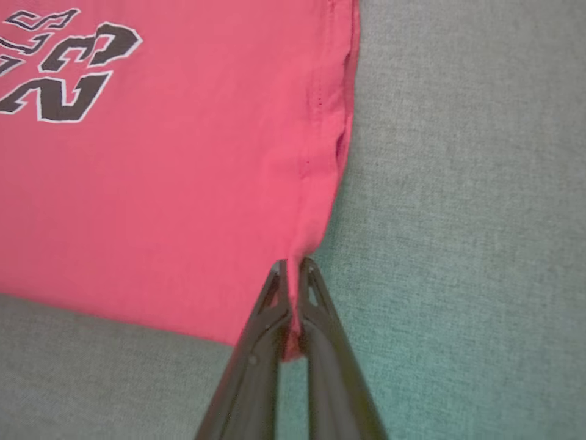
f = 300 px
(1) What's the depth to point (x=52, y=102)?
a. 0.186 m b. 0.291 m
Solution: a
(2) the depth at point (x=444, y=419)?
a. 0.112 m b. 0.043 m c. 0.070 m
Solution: a
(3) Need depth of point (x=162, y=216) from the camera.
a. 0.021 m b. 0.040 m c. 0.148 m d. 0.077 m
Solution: c
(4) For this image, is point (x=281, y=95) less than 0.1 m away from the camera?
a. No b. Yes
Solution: a
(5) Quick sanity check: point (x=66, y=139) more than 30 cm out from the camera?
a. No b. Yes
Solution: a
